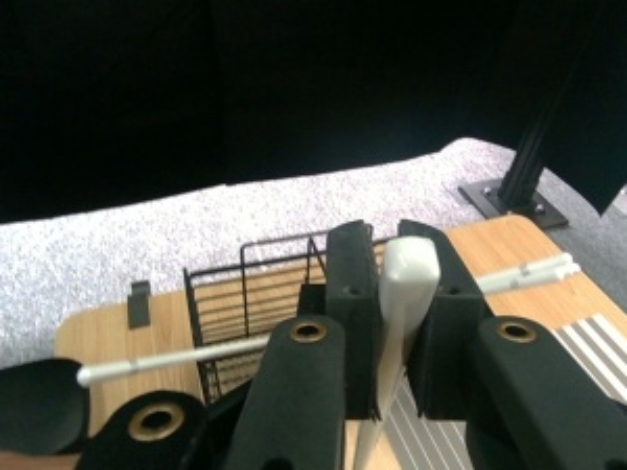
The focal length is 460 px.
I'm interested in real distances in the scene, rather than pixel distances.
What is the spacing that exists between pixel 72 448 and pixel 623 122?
1451 mm

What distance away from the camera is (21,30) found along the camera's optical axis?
883 millimetres

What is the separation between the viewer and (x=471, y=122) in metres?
1.509

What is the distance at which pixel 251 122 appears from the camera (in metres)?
1.229

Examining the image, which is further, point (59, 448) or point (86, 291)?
point (86, 291)

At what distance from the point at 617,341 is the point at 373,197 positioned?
1.206 metres

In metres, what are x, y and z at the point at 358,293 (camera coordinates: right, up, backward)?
(0.008, -0.010, -0.081)

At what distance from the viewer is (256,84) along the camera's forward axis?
1.157 m

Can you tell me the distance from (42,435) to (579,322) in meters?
0.536

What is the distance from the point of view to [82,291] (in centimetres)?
129.7

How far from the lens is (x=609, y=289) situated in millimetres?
1373

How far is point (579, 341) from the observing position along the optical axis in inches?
18.82

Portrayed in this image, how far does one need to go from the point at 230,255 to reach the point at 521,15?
110.8 centimetres

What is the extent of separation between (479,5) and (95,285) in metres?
1.318

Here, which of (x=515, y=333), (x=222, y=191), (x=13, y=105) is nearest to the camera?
(x=515, y=333)

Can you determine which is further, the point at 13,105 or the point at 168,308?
the point at 13,105

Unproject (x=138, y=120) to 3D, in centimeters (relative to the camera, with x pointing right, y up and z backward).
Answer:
(-41.3, 27.4, -110.5)

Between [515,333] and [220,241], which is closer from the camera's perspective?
[515,333]

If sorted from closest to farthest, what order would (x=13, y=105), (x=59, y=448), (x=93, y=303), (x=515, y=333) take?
(x=515, y=333)
(x=59, y=448)
(x=13, y=105)
(x=93, y=303)

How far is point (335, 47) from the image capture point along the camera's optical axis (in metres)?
1.158

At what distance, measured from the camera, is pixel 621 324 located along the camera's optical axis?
0.497 meters

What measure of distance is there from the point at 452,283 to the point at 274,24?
1.108 m

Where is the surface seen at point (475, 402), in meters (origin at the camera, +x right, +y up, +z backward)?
(0.026, -0.027, -0.071)
